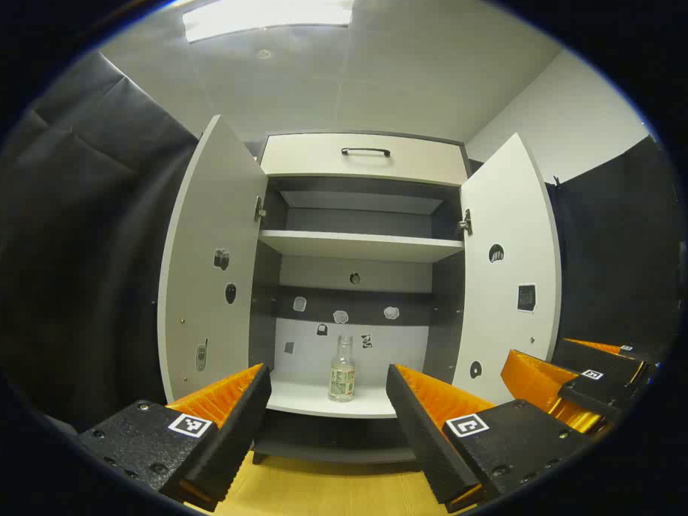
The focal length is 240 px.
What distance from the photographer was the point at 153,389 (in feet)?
1.638

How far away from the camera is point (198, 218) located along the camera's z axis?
0.278 m

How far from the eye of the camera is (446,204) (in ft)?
1.924

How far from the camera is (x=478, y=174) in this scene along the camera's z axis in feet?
1.342

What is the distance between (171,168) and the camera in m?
0.676

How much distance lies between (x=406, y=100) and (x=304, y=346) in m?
2.100

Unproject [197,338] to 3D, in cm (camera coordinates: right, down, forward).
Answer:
(-20.4, 12.8, 27.2)

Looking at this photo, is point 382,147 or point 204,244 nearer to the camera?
point 204,244

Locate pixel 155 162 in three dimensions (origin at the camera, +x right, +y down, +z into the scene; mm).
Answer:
(-656, -392, 581)

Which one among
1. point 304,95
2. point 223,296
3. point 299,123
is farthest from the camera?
point 299,123

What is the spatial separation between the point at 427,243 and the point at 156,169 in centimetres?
90.3

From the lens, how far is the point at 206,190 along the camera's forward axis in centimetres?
28.7

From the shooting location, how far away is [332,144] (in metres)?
0.520

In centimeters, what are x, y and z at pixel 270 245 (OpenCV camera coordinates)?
(-18.7, -3.7, 58.9)

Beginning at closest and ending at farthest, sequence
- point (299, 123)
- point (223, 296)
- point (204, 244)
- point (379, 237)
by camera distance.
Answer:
point (204, 244)
point (223, 296)
point (379, 237)
point (299, 123)

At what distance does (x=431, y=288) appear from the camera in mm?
704

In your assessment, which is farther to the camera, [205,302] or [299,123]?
[299,123]

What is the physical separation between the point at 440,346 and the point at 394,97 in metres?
2.018

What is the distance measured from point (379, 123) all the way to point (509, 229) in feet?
6.810

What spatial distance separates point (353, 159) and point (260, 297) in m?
0.441

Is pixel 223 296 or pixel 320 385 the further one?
pixel 320 385

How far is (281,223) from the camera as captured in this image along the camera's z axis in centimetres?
68.0

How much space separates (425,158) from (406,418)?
1.876 ft
